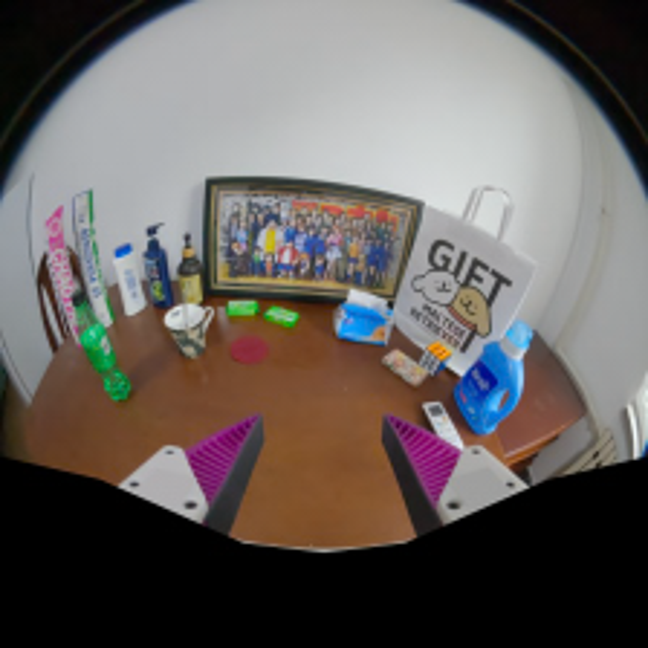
### I want to know how far point (151, 308) is from the camera. Answer in a sentence.
Relative to the camera, point (151, 308) sits at a depth of 62.7 centimeters.

### Nearer to camera: the blue container at pixel (496, 383), or point (383, 484)? Answer in a sentence.
Measured from the camera, the closer of the blue container at pixel (496, 383) and point (383, 484) is point (383, 484).

### Locate a wooden table and estimate the distance from the camera (cm).
(305, 406), 46.6 centimeters

### I'd like the distance from the camera to the gift bag. Answer in a sentence.
The scene depth at the gift bag is 52.0 centimeters.

